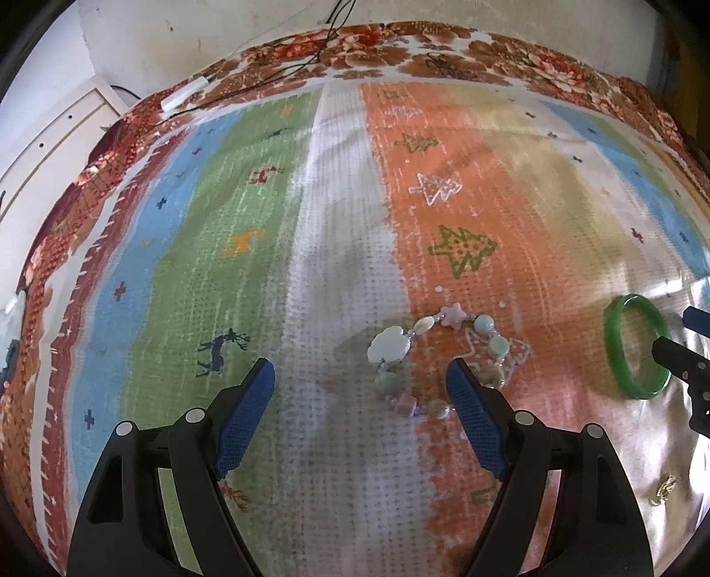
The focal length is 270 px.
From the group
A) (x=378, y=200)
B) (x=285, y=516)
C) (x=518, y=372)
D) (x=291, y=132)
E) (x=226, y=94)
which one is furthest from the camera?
(x=226, y=94)

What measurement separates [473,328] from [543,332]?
4.3cm

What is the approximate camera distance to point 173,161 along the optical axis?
0.281m

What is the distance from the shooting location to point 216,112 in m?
0.362

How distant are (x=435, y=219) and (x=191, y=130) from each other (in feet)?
1.426

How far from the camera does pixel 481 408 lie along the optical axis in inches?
3.05

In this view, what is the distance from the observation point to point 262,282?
154mm

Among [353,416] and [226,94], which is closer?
[353,416]

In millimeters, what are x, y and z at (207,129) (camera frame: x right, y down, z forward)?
(-238, -255, 320)

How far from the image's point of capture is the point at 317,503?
0.091m

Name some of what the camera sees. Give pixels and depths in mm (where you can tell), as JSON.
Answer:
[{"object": "beaded bracelet", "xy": [443, 355]}, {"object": "striped cloth", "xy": [337, 249], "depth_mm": 164}]

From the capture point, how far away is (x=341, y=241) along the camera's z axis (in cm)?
16.7

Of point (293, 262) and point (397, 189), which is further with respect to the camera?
point (397, 189)

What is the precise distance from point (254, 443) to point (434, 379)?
0.090m

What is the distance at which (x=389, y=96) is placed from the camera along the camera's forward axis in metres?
0.292

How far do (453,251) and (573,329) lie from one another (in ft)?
0.288

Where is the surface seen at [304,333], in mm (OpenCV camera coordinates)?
(-28, 20, 135)

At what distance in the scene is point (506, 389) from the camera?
112 mm
